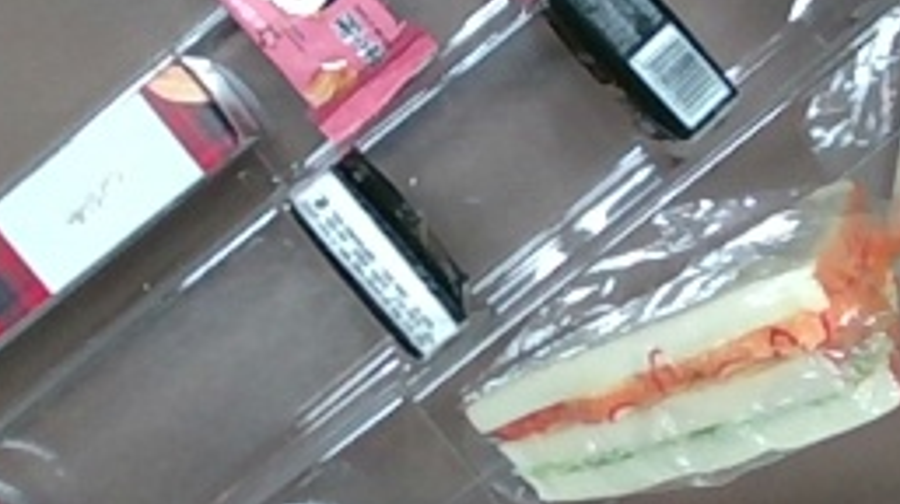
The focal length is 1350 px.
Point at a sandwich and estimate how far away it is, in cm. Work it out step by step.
Location: (758, 358)
Opposite edges: (657, 291), (749, 464)
Apparent size = √((749 − 657)² + (464 − 291)²) = 196 px
Actual size ≈ 5.8 cm
Depth = focal length × actual size ÷ apparent size = 1350 × 5.8 ÷ 196 = 39.9 cm
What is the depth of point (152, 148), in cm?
49.7
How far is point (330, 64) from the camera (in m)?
0.540
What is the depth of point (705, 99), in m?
0.466
